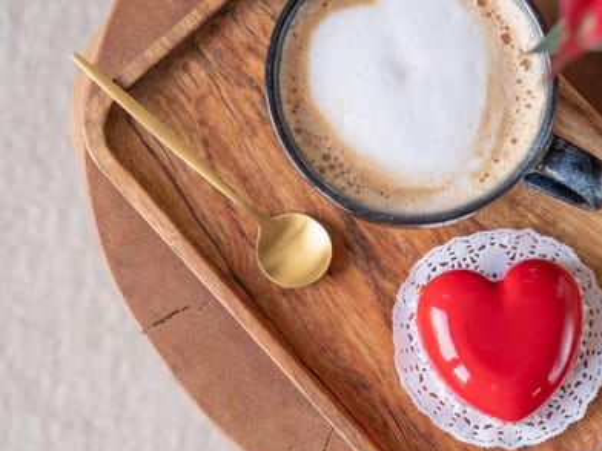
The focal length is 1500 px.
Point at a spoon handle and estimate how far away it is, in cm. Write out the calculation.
Location: (162, 132)
Edge pixels: (72, 55), (260, 220)
Apparent span = √((260 - 72)² + (220 - 55)²) = 250 px
Physical span ≈ 9.9 cm
Depth = focal length · physical span / apparent span = 1500 · 9.9 / 250 = 59.4 cm
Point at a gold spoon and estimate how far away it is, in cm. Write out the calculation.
Location: (275, 235)
Edge pixels: (76, 54), (321, 275)
Apparent span = √((321 - 76)² + (275 - 54)²) = 330 px
Physical span ≈ 13.4 cm
Depth = focal length · physical span / apparent span = 1500 · 13.4 / 330 = 60.9 cm
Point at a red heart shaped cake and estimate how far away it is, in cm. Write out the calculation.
Location: (502, 335)
Edge pixels: (421, 341), (581, 329)
Apparent span = √((581 - 421)² + (341 - 329)²) = 160 px
Physical span ≈ 6.4 cm
Depth = focal length · physical span / apparent span = 1500 · 6.4 / 160 = 60.0 cm
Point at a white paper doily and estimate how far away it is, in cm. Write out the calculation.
Location: (495, 267)
Edge pixels: (475, 235), (527, 445)
Apparent span = √((527 - 475)² + (445 - 235)²) = 216 px
Physical span ≈ 8.9 cm
Depth = focal length · physical span / apparent span = 1500 · 8.9 / 216 = 61.8 cm
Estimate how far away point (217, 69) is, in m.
0.613
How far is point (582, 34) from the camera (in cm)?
37.0
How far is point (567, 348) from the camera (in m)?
0.601
